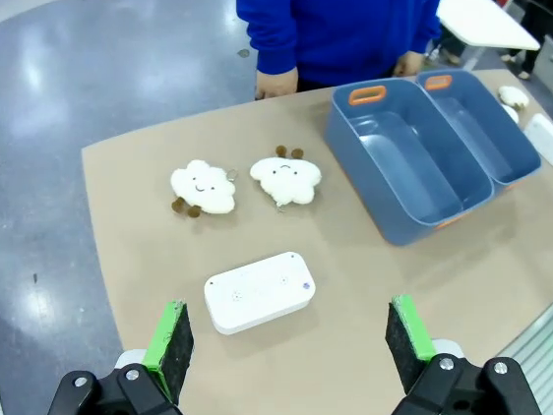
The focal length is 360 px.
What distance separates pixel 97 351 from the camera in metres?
1.13

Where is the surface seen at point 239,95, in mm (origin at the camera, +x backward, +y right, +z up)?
(-1874, -203, 607)

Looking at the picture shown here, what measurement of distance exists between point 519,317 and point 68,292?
1.45 metres

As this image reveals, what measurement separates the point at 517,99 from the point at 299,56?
601mm

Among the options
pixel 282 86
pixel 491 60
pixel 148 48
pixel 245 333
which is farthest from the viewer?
pixel 491 60

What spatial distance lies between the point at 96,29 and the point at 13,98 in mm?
761

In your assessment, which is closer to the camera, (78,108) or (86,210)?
(86,210)

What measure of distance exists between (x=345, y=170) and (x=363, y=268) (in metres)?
0.17

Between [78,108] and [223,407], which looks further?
[78,108]

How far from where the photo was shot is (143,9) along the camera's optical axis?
218.2 cm

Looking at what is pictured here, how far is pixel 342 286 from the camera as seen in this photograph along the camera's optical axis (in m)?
0.50

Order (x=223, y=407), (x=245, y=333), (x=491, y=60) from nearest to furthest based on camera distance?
(x=223, y=407), (x=245, y=333), (x=491, y=60)

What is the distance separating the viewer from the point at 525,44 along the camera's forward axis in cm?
111.1

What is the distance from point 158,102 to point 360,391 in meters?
1.72

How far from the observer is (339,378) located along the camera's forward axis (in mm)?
437

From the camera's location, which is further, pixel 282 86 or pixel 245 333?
pixel 282 86

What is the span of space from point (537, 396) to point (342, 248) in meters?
0.61

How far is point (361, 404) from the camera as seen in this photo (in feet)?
1.38

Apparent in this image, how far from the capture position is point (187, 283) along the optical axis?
1.567ft

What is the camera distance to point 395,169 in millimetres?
614

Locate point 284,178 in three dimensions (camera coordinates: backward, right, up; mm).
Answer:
(-533, 12, 43)

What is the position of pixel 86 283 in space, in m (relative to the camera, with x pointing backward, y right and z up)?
(-1.251, -0.753, -0.297)

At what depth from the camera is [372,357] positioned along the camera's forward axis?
17.96 inches
